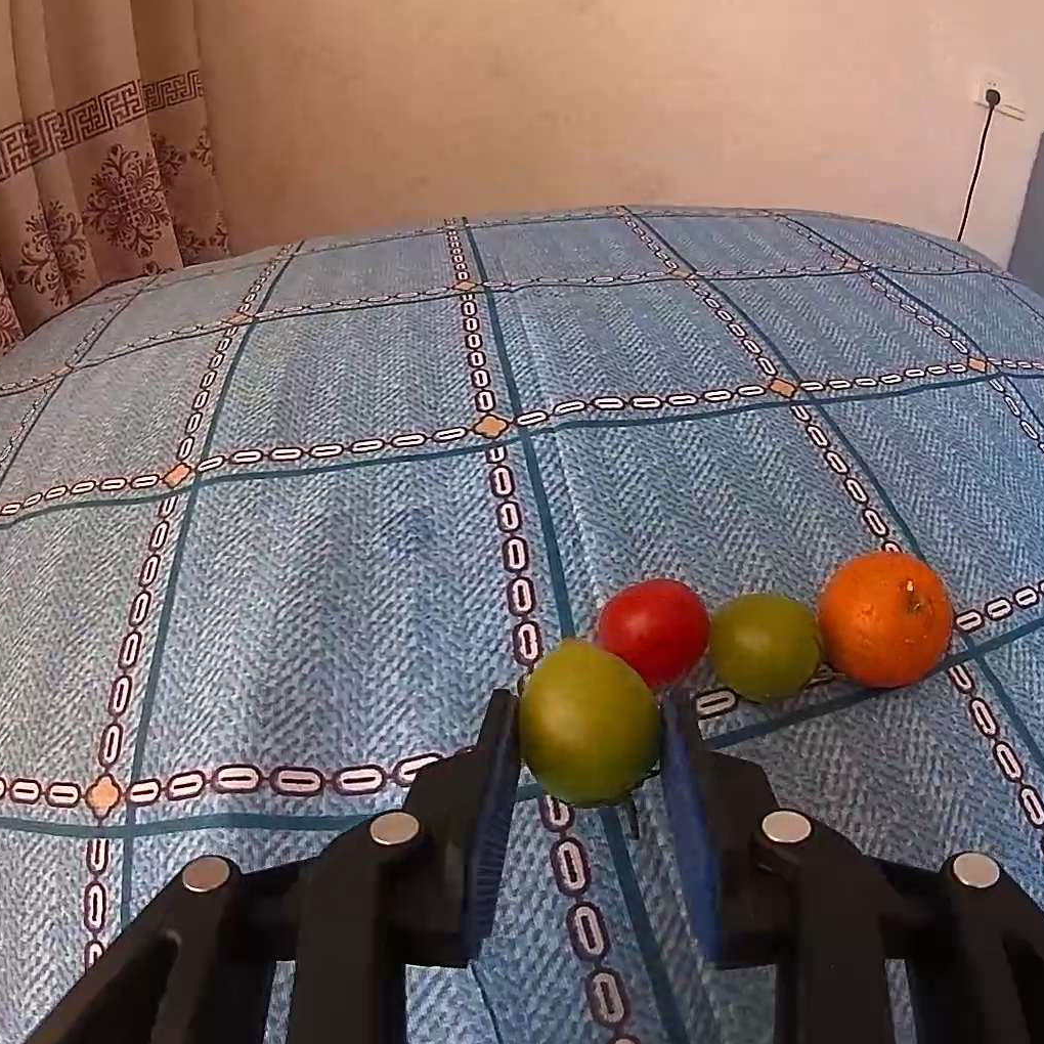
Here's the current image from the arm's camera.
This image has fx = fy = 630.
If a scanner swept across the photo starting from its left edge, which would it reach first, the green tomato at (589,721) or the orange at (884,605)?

the green tomato

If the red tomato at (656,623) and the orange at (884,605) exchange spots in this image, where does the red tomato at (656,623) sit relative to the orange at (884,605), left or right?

right

